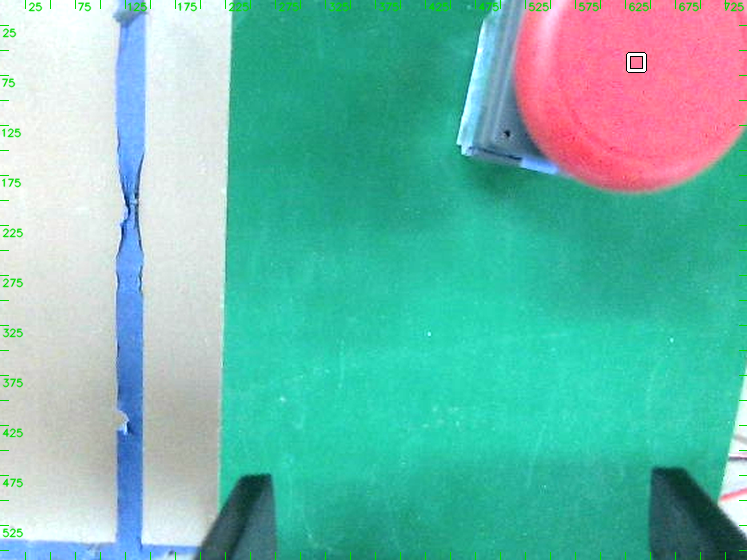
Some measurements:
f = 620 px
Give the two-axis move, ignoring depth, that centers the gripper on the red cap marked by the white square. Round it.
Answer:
3 cm to the right, 10 cm up
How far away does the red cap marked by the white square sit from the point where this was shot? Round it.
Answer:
11 cm
